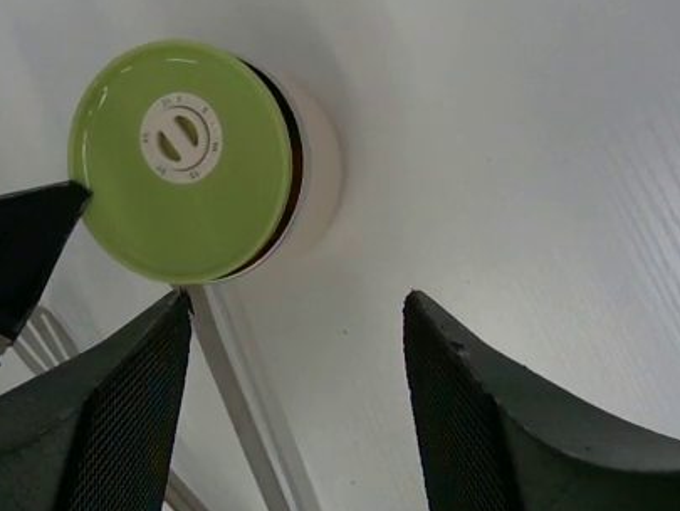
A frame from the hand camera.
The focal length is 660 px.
the point at (x=324, y=126)-the point at (x=457, y=479) closer to camera: The point at (x=457, y=479)
depth diff the point at (x=34, y=111) - the point at (x=306, y=78): 0.06 meters
Distance (the point at (x=457, y=479), the point at (x=34, y=111)): 0.41 meters
more distant of the point at (x=556, y=44) / the point at (x=301, y=464): The point at (x=301, y=464)
the point at (x=622, y=125) distance from lens: 0.32 meters
